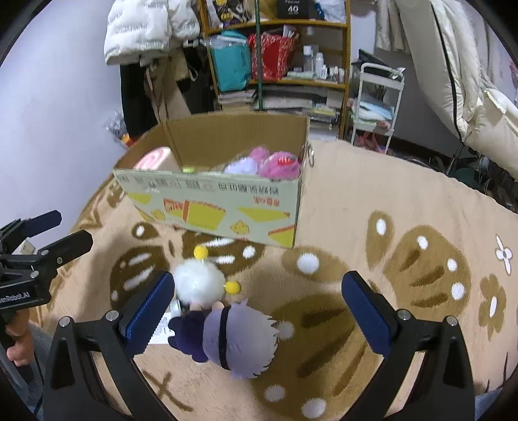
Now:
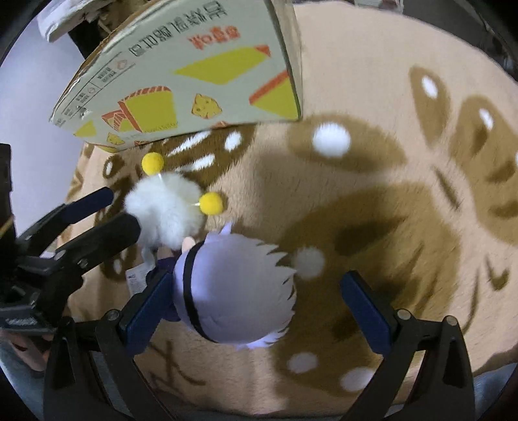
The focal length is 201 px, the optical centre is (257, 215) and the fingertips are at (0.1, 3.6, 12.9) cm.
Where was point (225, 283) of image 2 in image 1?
[245, 328]
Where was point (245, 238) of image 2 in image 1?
[253, 309]
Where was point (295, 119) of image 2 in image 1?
[289, 247]
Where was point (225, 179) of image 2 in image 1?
[241, 274]
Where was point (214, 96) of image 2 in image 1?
[249, 225]
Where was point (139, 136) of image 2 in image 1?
[181, 222]
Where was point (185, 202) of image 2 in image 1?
[218, 283]
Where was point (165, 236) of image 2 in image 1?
[200, 298]
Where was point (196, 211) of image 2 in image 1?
[222, 289]
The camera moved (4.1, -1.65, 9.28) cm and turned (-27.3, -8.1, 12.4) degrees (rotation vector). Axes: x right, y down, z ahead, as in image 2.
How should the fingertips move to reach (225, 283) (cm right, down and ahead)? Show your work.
In image 1: (245, 328)
Lens distortion: too large to triangulate
Depth ≈ 9.2 cm
Right of the camera ≈ -1.6 cm
Down from the camera ≈ 3.3 cm
From the fingertips = (right, down, depth) − fingertips = (-1.6, 3.3, 9.2) − (0.1, 3.6, 12.9) = (-1.7, -0.3, -3.7) cm
Is that point where the fingertips would close? maybe
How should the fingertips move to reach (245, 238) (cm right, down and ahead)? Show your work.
In image 1: (253, 309)
Lens distortion: small
With the camera's turn undone = (253, 309) rotated by (27.3, 8.1, -12.4) degrees = (290, 204)
Disparity in x = 290 − 245 = 45 px
Pixels from centre = 290 − 257 = 33 px
Depth = (focal length × move right − pixels from centre × move ahead) / disparity = (201 × 4.1 − 33 × 9.28) / 45 = (824.1 − 306.24) / 45 = 517.86 / 45 = 11.5 cm
Right of the camera = (x − centre x) × depth / focal length = (245 − 257) × 11.5 / 201 = -0.7 cm
Down from the camera = (y − centre y) × depth / focal length = (238 − 215) × 11.5 / 201 = 1.3 cm
From the fingertips = (right, down, depth) − fingertips = (-0.7, 1.3, 11.5) − (0.1, 3.6, 12.9) = (-0.8, -2.3, -1.4) cm
Is that point where the fingertips would close? no
